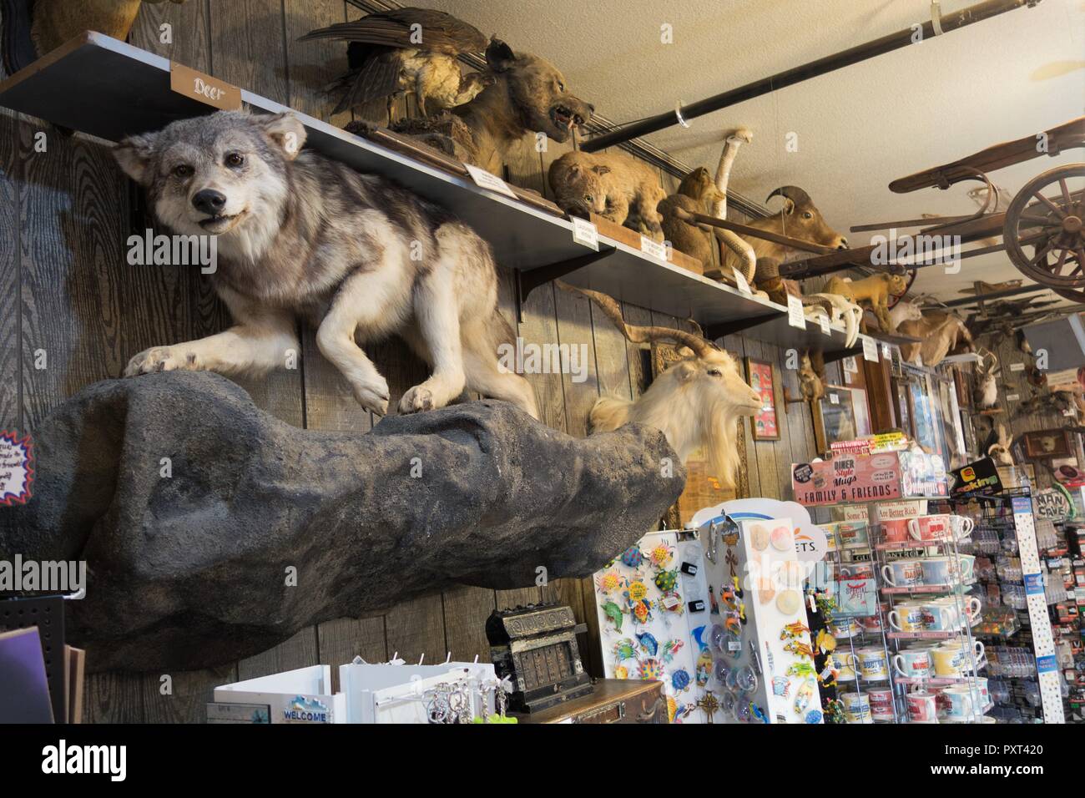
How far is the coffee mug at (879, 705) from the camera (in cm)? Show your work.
Endpoints: (880, 688), (880, 721)
Physical span ≈ 11.9 cm
Span in the image = 721 - 688 = 33 px
Focal length ≈ 860 px
Depth = focal length * physical span / span in the image = 860 * 11.9 / 33 = 310.1 cm
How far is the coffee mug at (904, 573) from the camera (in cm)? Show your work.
Endpoints: (881, 573), (922, 573)
Physical span ≈ 15.4 cm
Span in the image = 922 - 881 = 41 px
Depth = focal length * physical span / span in the image = 860 * 15.4 / 41 = 323.0 cm
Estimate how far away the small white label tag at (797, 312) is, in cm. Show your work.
Endpoints: (794, 296), (798, 328)
Physical span ≈ 14.9 cm
Span in the image = sqrt((798 - 794)^2 + (328 - 296)^2) = 32 px
Depth = focal length * physical span / span in the image = 860 * 14.9 / 32 = 400.4 cm
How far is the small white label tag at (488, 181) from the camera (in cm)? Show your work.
Endpoints: (463, 163), (519, 198)
Physical span ≈ 16.8 cm
Span in the image = sqrt((519 - 463)^2 + (198 - 163)^2) = 66 px
Depth = focal length * physical span / span in the image = 860 * 16.8 / 66 = 218.9 cm
